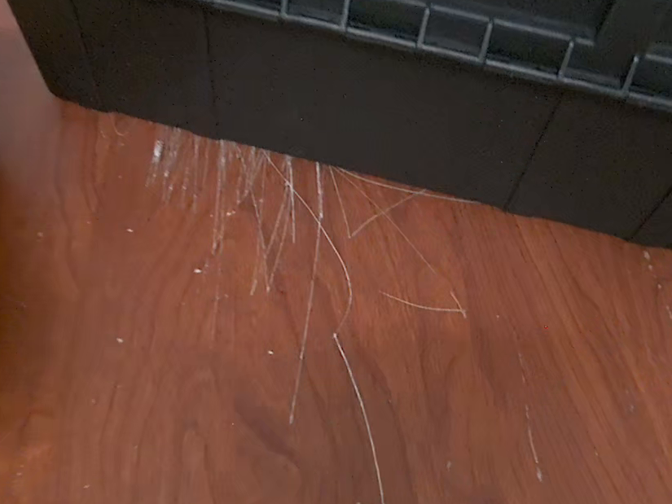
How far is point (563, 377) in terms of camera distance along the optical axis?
10.05 inches

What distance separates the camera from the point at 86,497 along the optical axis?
208 millimetres

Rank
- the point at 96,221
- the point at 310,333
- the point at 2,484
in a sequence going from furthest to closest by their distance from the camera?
the point at 96,221 → the point at 310,333 → the point at 2,484

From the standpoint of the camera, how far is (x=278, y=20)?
228 millimetres

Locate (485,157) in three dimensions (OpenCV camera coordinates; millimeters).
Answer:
(77, -45, 278)

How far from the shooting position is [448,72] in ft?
0.787

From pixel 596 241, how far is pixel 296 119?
17.7 centimetres

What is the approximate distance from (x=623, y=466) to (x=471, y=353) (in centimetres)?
7.7

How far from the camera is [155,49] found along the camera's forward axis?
27.1 centimetres

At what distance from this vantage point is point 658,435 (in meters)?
0.246

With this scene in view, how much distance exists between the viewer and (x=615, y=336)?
27.1cm

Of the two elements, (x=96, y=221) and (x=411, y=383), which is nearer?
(x=411, y=383)

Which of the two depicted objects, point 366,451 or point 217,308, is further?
point 217,308

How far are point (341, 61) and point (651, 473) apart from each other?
21.8cm

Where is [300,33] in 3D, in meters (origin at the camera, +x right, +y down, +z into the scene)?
(-0.016, -0.089, 0.240)

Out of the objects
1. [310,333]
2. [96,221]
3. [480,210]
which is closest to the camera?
[310,333]

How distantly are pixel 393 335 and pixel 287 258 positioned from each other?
6.4cm

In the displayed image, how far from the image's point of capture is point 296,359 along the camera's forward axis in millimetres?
246

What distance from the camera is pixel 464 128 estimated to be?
10.44 inches

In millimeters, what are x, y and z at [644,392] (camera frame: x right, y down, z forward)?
(146, 62, 257)

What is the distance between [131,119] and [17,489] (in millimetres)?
189

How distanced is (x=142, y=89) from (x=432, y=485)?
0.769 ft

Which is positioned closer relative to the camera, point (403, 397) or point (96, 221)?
point (403, 397)
